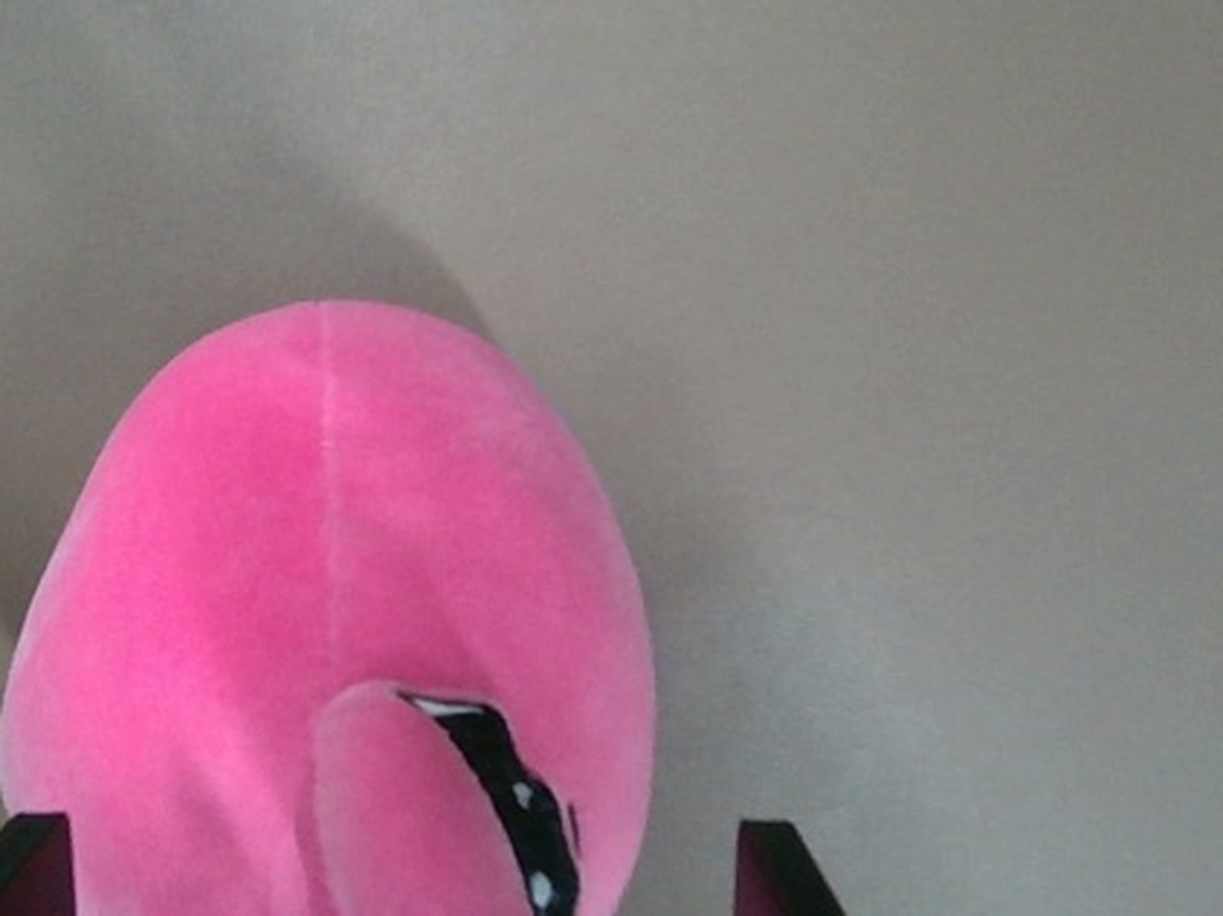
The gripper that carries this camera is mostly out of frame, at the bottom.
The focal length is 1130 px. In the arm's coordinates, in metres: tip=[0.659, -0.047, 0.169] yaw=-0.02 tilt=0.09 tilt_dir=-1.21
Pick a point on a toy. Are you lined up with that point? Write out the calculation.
Toy: at (311, 598)
Where the gripper would land: (407, 889)
Error right in the image ≈ -0.015 m
Error up in the image ≈ 0.038 m
Image right, in the arm's axes = (cos(yaw), sin(yaw)) = (cos(-0.02), sin(-0.02)) = (1.000, -0.020)
Image up, in the arm's axes = (-sin(yaw), cos(yaw)) = (0.020, 1.000)
Move = error right × image right + error up × image up = -0.015 × (1.000, -0.020) + 0.038 × (0.020, 1.000) = (-0.014, 0.038) m
Target = tip + move = (0.659, -0.047) + (-0.014, 0.038) = (0.645, -0.009) m
Length of the move = √((-0.014)² + 0.038²) = 0.040 m
Lined up (within 0.02 m)? 0.040 ≥ 0.02, so no
